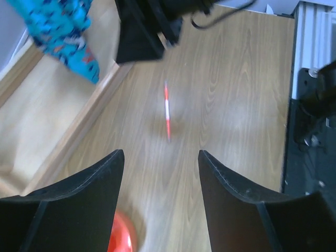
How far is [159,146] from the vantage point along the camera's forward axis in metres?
0.481

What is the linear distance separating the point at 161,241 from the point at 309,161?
1.238 feet

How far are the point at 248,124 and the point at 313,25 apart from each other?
35.5 cm

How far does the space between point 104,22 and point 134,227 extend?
0.536 m

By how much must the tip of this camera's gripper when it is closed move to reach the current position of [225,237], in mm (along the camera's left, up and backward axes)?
(-28, -24, 70)

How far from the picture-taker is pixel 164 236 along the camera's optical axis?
1.411 feet

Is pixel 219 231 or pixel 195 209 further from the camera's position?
pixel 195 209

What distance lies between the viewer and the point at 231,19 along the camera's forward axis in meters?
0.573

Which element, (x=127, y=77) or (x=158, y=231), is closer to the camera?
(x=158, y=231)

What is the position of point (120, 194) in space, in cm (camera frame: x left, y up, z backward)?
(10.8, -14.6, -45.3)

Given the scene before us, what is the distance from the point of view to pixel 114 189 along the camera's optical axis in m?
0.125

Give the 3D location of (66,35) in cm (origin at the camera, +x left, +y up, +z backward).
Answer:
(17.7, 15.9, -34.9)

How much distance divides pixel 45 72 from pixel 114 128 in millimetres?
241

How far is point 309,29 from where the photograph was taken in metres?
0.560

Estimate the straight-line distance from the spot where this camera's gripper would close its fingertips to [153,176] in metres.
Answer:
0.327

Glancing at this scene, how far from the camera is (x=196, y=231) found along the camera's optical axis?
432 millimetres

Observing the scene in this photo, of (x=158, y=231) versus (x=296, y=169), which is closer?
(x=158, y=231)

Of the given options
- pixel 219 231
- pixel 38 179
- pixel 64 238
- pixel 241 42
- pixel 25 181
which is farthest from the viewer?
pixel 241 42

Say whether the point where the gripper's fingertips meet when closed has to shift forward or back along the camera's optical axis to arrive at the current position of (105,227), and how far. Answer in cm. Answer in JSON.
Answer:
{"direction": "back", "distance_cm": 4.2}

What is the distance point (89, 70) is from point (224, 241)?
428mm

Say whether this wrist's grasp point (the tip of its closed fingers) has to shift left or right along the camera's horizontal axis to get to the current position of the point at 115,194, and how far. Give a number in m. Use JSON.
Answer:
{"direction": "left", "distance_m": 0.027}

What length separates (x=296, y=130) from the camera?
48.2cm

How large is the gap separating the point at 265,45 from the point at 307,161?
1.033 ft

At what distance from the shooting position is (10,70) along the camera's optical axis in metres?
0.480

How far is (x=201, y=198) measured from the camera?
1.474ft

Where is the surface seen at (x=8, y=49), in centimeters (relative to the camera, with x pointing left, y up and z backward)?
(42.8, 21.0, -54.2)

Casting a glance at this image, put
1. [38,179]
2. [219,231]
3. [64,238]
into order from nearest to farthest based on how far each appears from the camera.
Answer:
[64,238], [219,231], [38,179]
